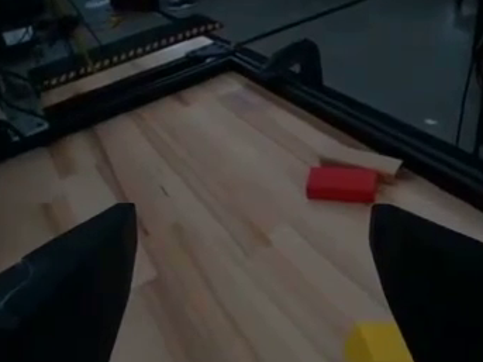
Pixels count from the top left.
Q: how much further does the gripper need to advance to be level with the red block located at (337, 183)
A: 28.3 centimetres
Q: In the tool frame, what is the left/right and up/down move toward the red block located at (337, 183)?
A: right: 10.2 centimetres; down: 12.6 centimetres
